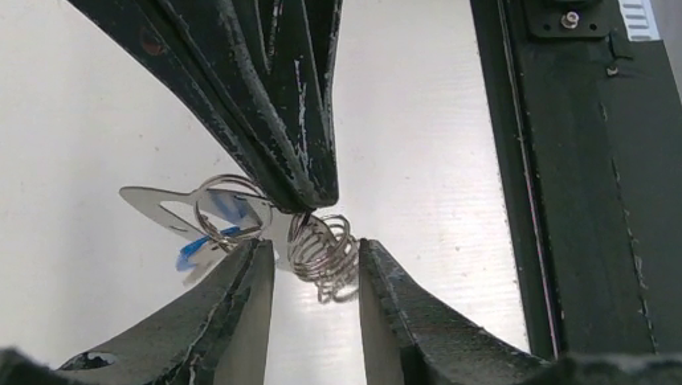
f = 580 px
Can you measure the spot at (417, 342) to the spot at (207, 70)? I need it in inches. They're about 2.7 inches apart.
What's the camera depth reading for the spot at (669, 316)? I need it in inches. It's roughly 16.4 inches from the lens.
Which is at a greater distance from the camera, the spot at (207, 70) or the spot at (174, 336)? It's the spot at (207, 70).
